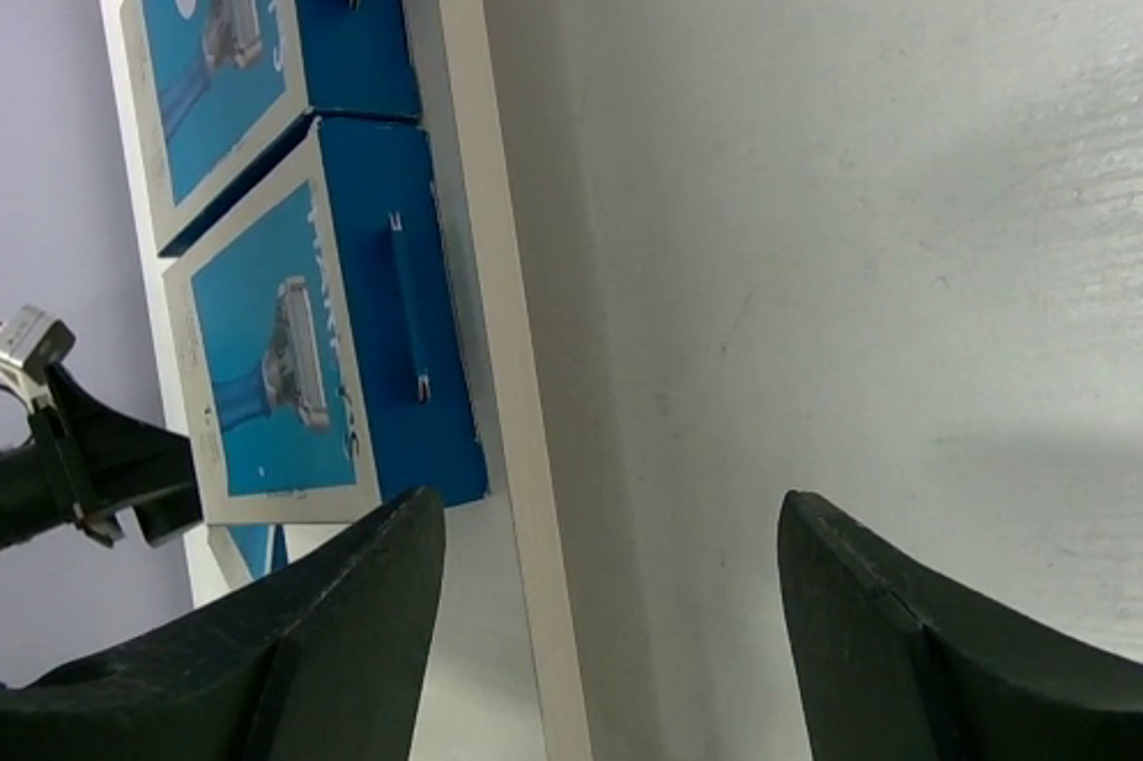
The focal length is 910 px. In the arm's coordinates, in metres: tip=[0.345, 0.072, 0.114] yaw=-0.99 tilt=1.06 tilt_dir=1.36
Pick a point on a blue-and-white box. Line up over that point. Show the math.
Blue-and-white box: pixel (311, 300)
Where the gripper would land: (942, 403)
Error right in the picture: about -0.146 m
Error up in the picture: about 0.017 m
Picture right, in the arm's axes = (cos(yaw), sin(yaw)) = (cos(-0.99), sin(-0.99)) = (0.549, -0.836)
Picture up, in the arm's axes = (-sin(yaw), cos(yaw)) = (0.836, 0.549)
Move = error right * picture right + error up * picture up = -0.146 * (0.549, -0.836) + 0.017 * (0.836, 0.549) = (-0.066, 0.131) m
Target = tip + move = (0.345, 0.072) + (-0.066, 0.131) = (0.279, 0.203) m
Distance to move = sqrt((-0.066)^2 + 0.131^2) = 0.147 m
Already lined up (within 0.02 m)? 0.147 >= 0.02, so no
